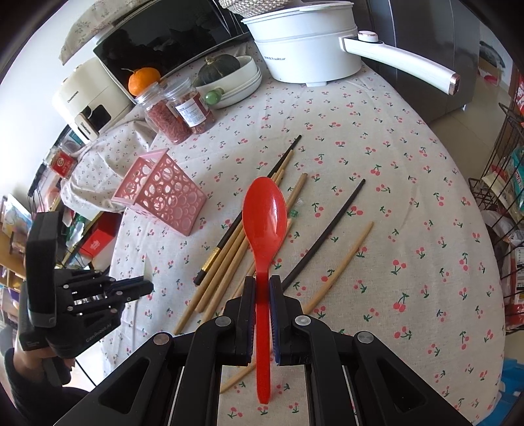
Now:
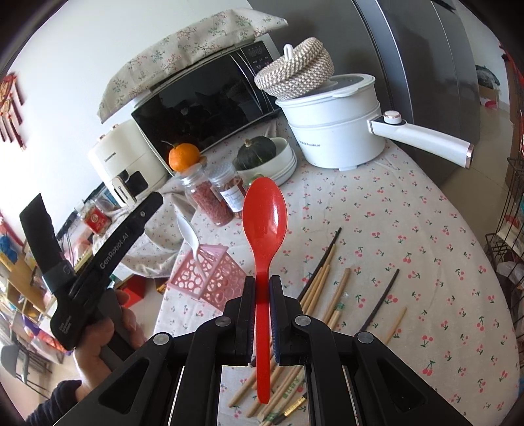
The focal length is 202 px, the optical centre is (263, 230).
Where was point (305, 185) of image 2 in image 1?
[268, 99]
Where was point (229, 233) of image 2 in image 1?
[185, 148]
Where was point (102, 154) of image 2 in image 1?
[66, 96]
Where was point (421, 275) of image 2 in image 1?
[391, 190]
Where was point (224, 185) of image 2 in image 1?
[180, 99]
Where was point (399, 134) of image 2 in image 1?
[374, 52]
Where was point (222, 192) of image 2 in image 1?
[177, 107]
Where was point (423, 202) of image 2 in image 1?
[398, 121]
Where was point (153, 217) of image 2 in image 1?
[116, 147]
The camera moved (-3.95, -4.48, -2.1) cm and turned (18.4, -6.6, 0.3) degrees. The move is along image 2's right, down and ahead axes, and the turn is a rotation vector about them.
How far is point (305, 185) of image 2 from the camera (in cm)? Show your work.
Same point in image 1: (268, 99)
Lens distortion: too large to triangulate
Depth by eye ≈ 43.2 cm
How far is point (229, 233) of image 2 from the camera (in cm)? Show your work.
Same point in image 1: (185, 148)
Lens distortion: too large to triangulate
Depth by eye ≈ 43.5 cm
